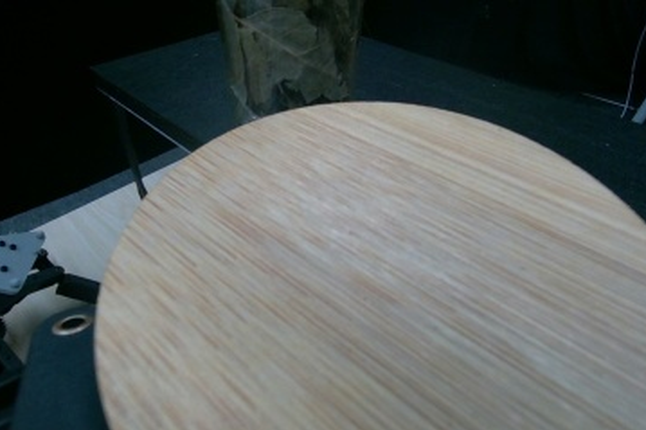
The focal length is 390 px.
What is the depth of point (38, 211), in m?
1.115
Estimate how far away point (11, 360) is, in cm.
28.4
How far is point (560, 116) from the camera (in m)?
0.241
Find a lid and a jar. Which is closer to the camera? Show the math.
Lid: at (400, 270), depth ~ 6.2 cm
Jar: at (292, 47), depth ~ 16.3 cm
Comparison: 6.2 < 16.3
Closer: lid
